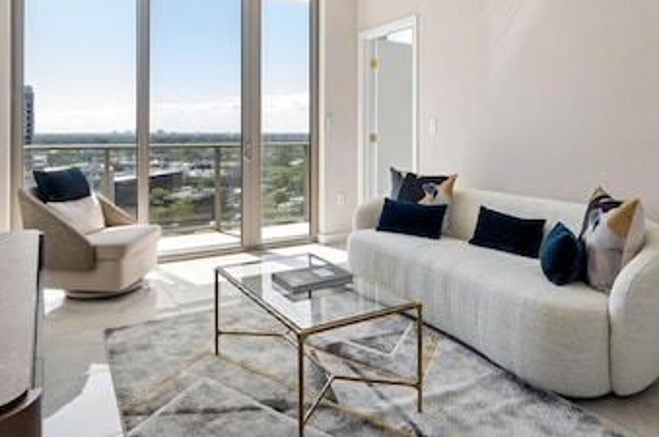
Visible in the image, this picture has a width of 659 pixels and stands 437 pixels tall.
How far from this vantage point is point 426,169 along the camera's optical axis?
15.1ft

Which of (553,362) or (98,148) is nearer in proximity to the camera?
(553,362)

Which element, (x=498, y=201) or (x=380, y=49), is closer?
(x=498, y=201)

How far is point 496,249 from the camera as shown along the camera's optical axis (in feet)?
10.5

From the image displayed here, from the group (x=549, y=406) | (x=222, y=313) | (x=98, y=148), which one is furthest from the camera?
(x=98, y=148)

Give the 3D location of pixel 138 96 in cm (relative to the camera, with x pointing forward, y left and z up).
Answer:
(457, 165, 110)

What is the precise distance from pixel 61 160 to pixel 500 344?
150 inches

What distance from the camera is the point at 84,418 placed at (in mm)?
2315

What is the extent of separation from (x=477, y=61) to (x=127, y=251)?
2.92m

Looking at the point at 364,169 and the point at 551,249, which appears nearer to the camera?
the point at 551,249

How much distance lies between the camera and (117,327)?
3280 millimetres

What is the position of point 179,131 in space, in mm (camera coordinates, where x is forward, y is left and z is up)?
(4849, 1368, 838)

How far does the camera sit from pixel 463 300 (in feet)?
9.16

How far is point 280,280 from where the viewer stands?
8.79 feet

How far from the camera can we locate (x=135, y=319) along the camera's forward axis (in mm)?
3410

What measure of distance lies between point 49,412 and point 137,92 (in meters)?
2.98

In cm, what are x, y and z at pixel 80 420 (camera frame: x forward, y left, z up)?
(230, 99, -79)

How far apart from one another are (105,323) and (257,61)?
282 centimetres

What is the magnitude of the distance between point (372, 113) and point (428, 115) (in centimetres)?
110

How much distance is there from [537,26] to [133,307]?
3322 millimetres

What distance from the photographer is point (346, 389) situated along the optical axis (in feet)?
8.12

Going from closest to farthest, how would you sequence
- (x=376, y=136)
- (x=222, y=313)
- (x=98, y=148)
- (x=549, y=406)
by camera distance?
1. (x=549, y=406)
2. (x=222, y=313)
3. (x=98, y=148)
4. (x=376, y=136)

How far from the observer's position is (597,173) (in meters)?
3.08
